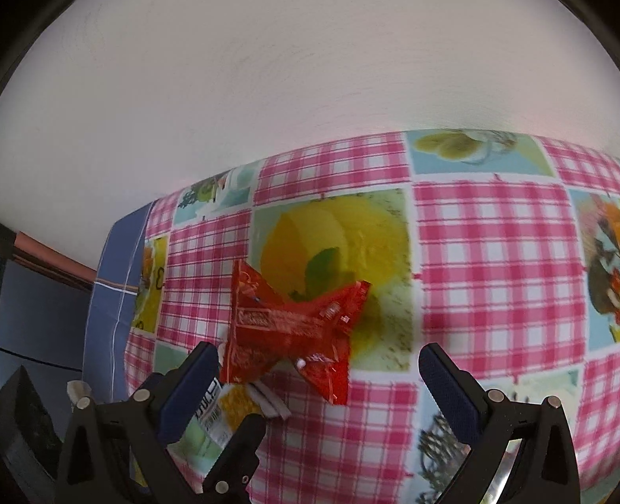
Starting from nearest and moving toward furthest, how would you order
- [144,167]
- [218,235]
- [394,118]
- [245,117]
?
[394,118]
[245,117]
[218,235]
[144,167]

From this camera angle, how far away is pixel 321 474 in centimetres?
10.9

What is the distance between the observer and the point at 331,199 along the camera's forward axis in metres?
0.171

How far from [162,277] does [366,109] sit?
10.42 inches

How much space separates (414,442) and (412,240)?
12.5 cm

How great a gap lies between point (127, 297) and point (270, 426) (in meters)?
0.277

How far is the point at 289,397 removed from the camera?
141 mm

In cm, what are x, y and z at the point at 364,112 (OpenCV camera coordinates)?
(3.9, -10.5, 15.6)

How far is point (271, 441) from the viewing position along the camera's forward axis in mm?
132

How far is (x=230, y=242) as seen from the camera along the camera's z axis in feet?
0.662

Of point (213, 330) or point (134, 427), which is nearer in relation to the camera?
point (134, 427)

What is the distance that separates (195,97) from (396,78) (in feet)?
0.506

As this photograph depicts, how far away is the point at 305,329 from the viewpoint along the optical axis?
10.6cm

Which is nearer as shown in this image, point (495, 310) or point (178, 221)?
point (495, 310)

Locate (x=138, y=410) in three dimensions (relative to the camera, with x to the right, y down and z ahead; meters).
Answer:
(-0.055, 0.048, 0.050)

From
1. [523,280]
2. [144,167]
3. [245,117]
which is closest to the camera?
[523,280]

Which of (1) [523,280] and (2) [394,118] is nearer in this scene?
(1) [523,280]

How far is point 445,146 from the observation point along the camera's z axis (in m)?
0.147

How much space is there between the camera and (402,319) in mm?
130

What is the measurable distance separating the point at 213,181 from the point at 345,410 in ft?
0.805

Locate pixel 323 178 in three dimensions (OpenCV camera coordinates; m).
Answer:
(0.010, -0.057, 0.180)

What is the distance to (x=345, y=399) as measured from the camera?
12.5cm

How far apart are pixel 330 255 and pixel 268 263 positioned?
1.93 inches
